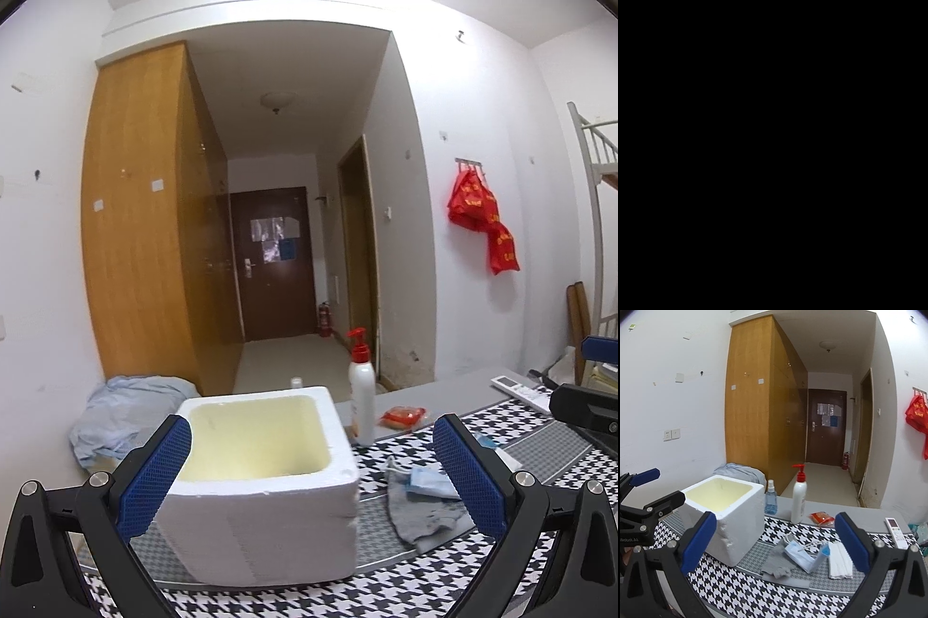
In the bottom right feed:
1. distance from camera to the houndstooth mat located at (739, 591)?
21.3 cm
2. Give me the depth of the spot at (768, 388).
138.6 cm
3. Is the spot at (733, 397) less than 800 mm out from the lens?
no
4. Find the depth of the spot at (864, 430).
230.2 cm
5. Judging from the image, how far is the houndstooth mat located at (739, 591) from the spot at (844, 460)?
379.1 cm
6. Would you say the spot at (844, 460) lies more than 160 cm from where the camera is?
yes
